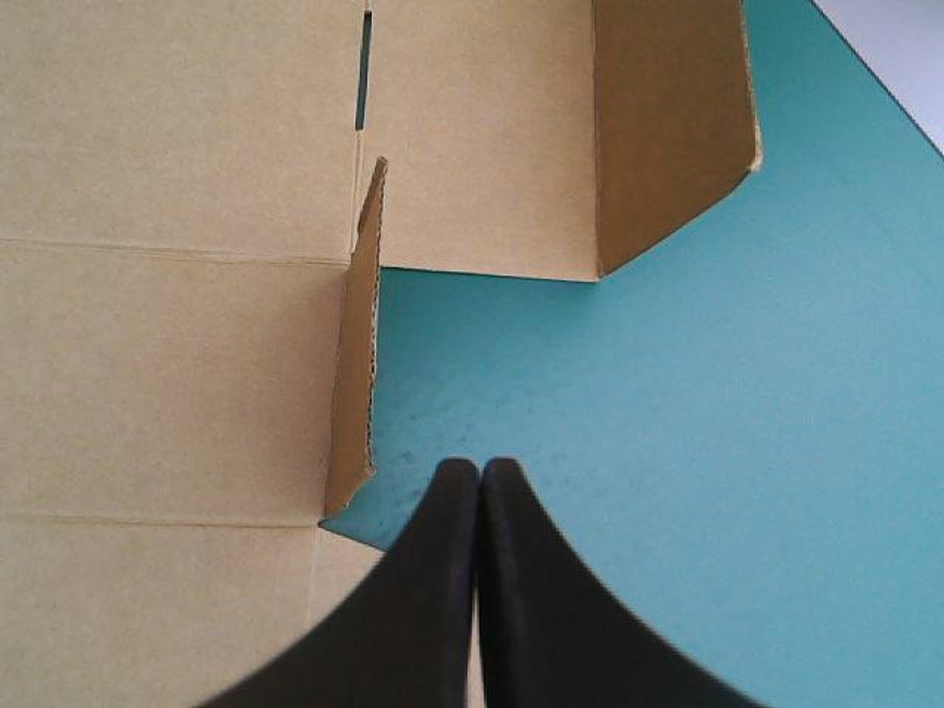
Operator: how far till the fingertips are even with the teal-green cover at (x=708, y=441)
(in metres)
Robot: Roughly 0.149 metres
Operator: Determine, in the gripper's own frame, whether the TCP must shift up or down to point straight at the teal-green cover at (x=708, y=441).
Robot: Down
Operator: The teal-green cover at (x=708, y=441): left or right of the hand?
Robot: Right
